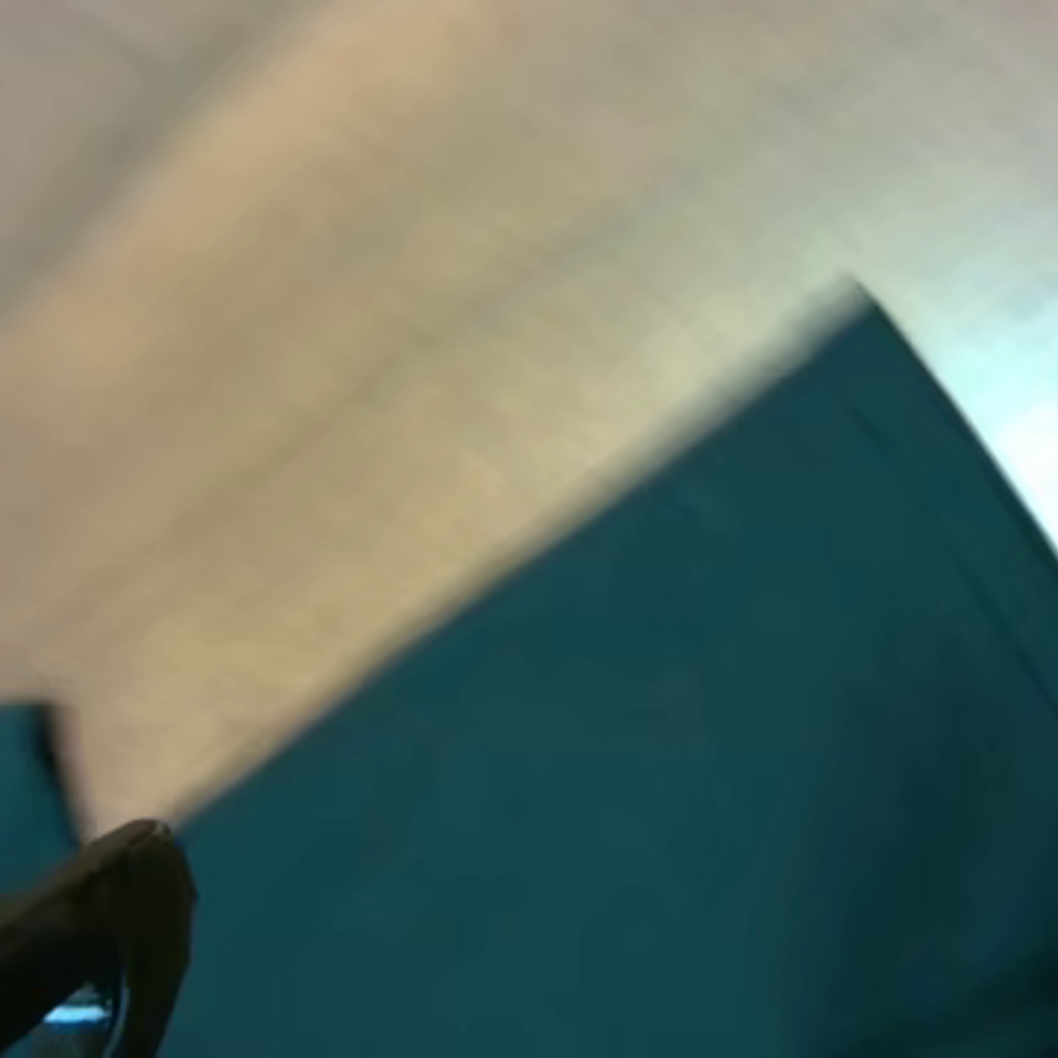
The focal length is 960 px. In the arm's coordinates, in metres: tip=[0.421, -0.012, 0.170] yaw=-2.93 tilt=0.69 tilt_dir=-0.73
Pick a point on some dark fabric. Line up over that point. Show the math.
Dark fabric: pixel (692, 818)
Spot straight below the gripper: (929, 724)
Error right in the picture ≈ -0.069 m
Error up in the picture ≈ -0.031 m
Picture right, in the arm's axes = (cos(yaw), sin(yaw)) = (cos(-2.93), sin(-2.93)) = (-0.978, -0.210)
Picture up, in the arm's axes = (-sin(yaw), cos(yaw)) = (0.210, -0.978)
Move = error right × picture right + error up × picture up = -0.069 × (-0.978, -0.210) + (-0.031) × (0.210, -0.978) = (0.061, 0.045) m
Goal = tip + move = (0.421, -0.012) + (0.061, 0.045) = (0.482, 0.033) m
Length of the move = √(0.061² + 0.045²) = 0.076 m
Lined up before moving (within 0.02 m)? 0.076 ≥ 0.02, so no
